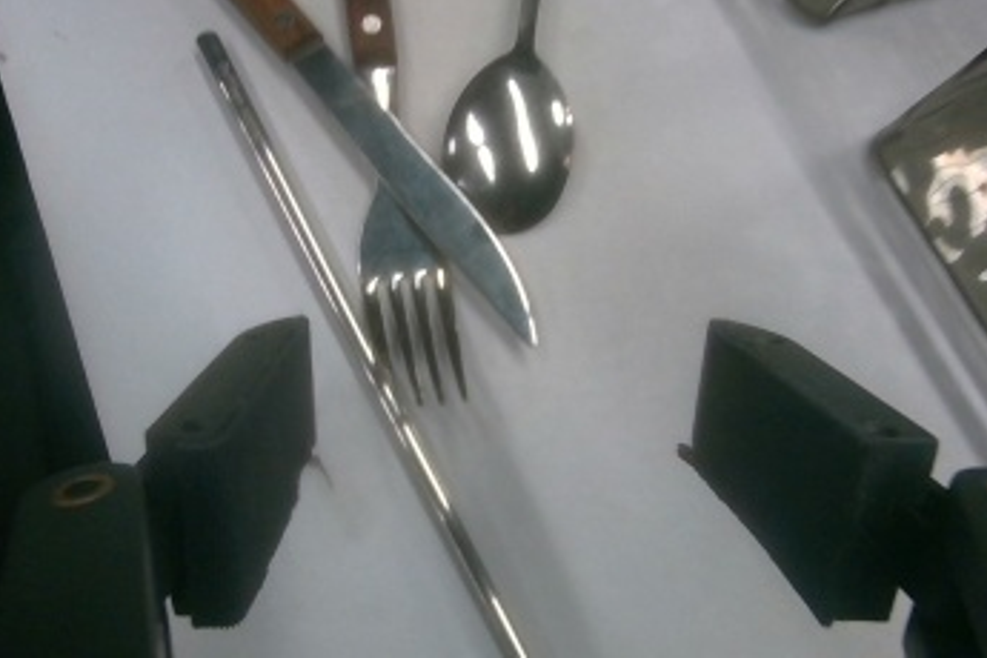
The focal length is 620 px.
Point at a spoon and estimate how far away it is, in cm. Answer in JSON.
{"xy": [507, 124], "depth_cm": 17.6}
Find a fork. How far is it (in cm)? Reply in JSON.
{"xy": [424, 321], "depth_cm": 16.7}
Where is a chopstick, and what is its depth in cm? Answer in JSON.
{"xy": [330, 301], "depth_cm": 16.9}
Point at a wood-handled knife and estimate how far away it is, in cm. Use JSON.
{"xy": [416, 155], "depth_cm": 17.6}
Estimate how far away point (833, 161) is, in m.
0.198
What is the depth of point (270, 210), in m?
0.174
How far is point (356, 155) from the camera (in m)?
0.181
